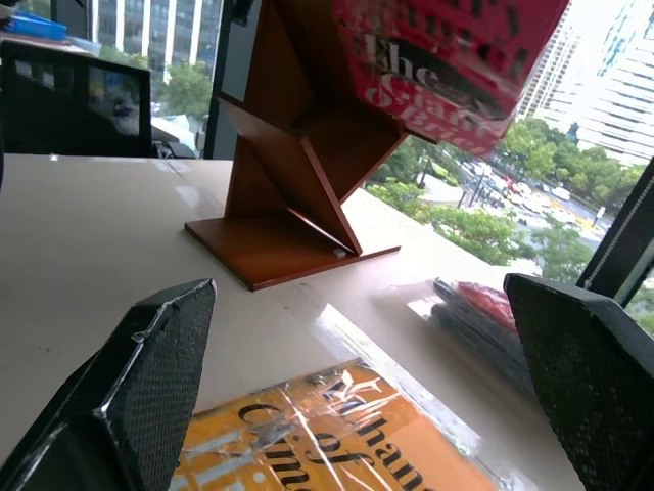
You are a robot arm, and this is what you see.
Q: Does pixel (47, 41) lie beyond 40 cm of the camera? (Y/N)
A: Y
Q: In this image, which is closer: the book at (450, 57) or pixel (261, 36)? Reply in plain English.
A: Checking the book at (450, 57) against pixel (261, 36), the one with less depth is the book at (450, 57).
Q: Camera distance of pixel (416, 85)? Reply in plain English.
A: Judging by eye, pixel (416, 85) is 33.5 cm from the camera.
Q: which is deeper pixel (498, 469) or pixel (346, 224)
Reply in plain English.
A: Between pixel (498, 469) and pixel (346, 224), the greater distance from the camera belongs to pixel (346, 224).
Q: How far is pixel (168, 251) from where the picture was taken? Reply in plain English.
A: Pixel (168, 251) has a depth from the camera of 41.6 cm.
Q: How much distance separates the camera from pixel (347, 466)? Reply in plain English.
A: Pixel (347, 466) lies at roughly 22.8 cm from the camera.
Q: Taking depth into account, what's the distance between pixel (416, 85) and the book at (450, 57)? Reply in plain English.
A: The estimated distance from the book at (450, 57) to pixel (416, 85) is 5.3 cm.
